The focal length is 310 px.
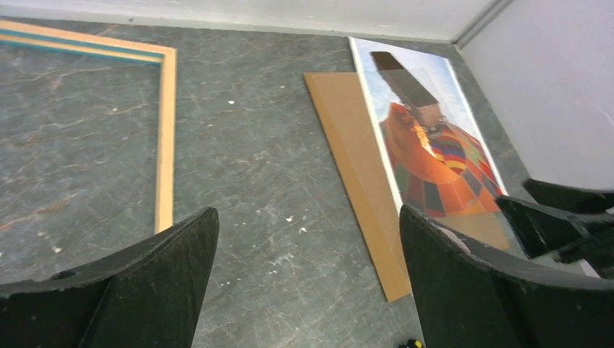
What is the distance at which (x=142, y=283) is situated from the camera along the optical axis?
81 mm

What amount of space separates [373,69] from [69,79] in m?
0.52

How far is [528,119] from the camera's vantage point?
0.73 meters

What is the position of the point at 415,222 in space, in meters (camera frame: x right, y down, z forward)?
(0.042, 0.019, 0.125)

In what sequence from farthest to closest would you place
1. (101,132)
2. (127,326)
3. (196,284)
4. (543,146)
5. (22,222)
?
(543,146)
(101,132)
(22,222)
(196,284)
(127,326)

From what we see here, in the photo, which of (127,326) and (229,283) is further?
(229,283)

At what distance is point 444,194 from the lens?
0.58 meters

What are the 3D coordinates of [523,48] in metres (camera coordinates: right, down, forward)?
(0.493, -0.295, 0.721)

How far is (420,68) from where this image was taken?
0.71 metres

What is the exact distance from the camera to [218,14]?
0.54 m

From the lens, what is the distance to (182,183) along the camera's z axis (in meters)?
0.41

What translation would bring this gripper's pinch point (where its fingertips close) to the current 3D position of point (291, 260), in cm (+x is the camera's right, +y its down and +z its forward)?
(-2.6, 9.7, 27.4)

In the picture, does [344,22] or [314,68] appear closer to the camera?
[314,68]

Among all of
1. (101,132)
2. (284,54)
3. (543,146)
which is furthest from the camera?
(543,146)

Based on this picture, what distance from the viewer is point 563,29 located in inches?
25.67

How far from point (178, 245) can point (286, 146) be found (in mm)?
397

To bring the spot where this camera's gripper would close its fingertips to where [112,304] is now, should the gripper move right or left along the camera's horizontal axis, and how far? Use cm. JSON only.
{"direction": "left", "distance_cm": 4.3}

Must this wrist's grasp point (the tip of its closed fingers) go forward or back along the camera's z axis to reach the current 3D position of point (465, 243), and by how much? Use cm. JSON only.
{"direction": "back", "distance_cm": 5.3}

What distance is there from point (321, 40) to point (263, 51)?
137mm

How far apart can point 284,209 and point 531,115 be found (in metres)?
0.65

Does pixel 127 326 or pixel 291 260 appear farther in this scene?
pixel 291 260

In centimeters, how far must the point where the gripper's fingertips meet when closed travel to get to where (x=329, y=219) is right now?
32.6

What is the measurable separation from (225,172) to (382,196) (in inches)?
10.04

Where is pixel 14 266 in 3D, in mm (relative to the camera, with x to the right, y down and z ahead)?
(-300, 92, 313)

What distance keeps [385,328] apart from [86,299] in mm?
444

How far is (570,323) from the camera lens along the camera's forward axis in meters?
0.05

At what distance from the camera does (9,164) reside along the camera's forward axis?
346mm
